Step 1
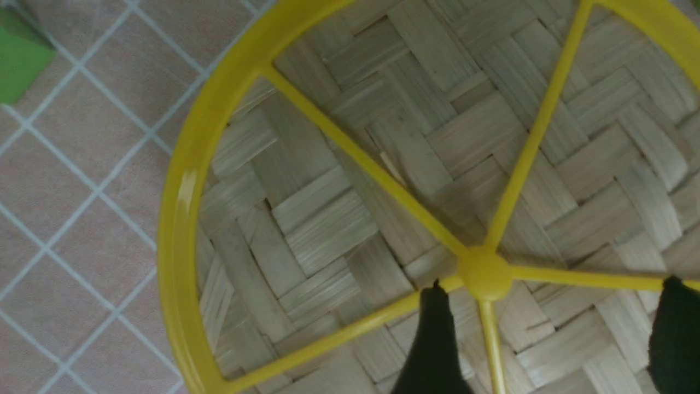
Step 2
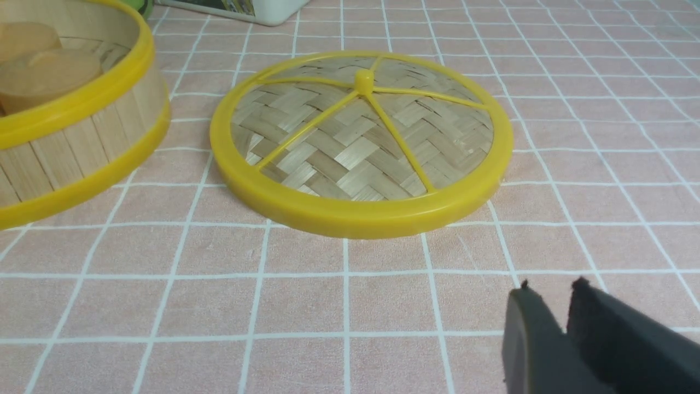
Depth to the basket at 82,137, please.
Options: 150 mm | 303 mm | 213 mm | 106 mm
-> 303 mm
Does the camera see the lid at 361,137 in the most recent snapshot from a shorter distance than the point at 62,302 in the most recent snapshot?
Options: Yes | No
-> No
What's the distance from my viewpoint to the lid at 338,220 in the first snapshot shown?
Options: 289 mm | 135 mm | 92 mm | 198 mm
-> 198 mm
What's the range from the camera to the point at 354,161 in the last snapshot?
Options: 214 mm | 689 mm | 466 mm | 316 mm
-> 316 mm
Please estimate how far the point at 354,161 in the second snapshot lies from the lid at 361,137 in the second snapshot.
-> 22 mm
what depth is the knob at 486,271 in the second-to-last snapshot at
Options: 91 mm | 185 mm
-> 185 mm
